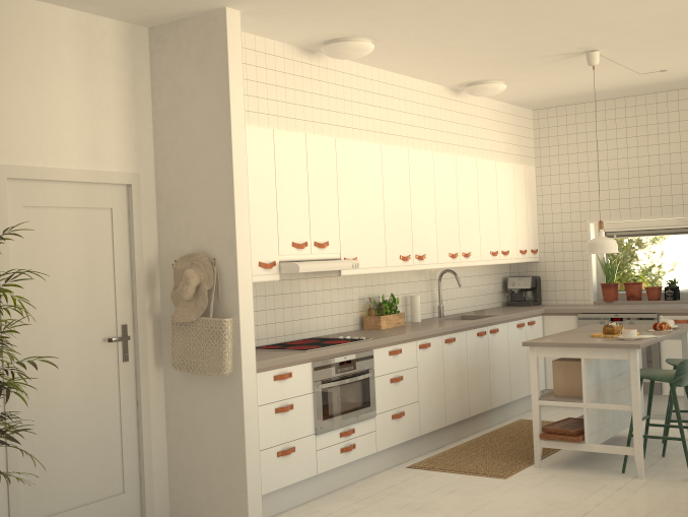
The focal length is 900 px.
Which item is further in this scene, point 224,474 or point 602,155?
point 602,155

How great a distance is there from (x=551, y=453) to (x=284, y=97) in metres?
3.21

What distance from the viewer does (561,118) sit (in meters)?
9.01

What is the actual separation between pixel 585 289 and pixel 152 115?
17.0 feet

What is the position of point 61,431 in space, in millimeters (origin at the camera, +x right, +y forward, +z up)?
(-1487, 4687, -907)

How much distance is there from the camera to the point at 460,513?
17.1 feet

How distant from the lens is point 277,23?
5.33 meters

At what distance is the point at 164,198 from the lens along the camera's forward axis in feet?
17.1

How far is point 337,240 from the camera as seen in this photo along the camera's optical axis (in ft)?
20.4

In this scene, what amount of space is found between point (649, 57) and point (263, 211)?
3330 mm

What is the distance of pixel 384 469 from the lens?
6.28m

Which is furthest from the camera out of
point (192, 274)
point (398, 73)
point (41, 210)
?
point (398, 73)

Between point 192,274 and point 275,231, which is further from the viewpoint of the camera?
point 275,231

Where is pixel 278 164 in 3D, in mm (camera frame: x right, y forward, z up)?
(-416, 5695, 599)

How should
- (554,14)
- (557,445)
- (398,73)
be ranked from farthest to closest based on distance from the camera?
1. (398,73)
2. (557,445)
3. (554,14)

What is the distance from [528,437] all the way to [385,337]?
1.75 m

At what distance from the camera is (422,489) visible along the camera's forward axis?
5.77 metres

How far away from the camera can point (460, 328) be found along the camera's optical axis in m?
7.12

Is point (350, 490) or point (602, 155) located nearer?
point (350, 490)

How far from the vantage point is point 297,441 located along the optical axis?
539 cm

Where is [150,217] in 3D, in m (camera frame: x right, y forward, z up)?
(-1.13, 5.22, 0.24)

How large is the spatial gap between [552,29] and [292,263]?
2252mm

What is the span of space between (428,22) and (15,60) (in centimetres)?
243
